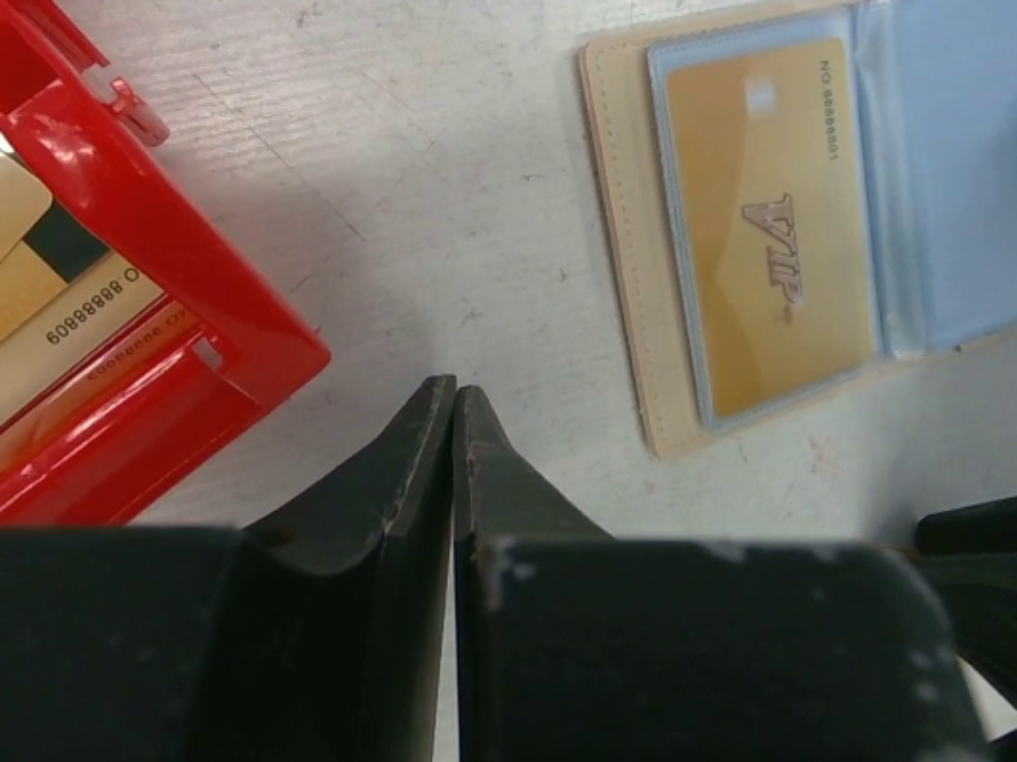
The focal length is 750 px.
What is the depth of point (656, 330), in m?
0.185
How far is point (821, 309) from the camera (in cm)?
19.4
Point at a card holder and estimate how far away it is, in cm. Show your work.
Location: (951, 134)
Opposite edges: (854, 2), (914, 355)
Span in the image = √((914 − 854)² + (355 − 2)²) = 358 px
True span ≈ 9.5 cm
Distance = focal length × true span ÷ span in the image = 750 × 9.5 ÷ 358 = 19.9 cm
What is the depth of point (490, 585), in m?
0.032
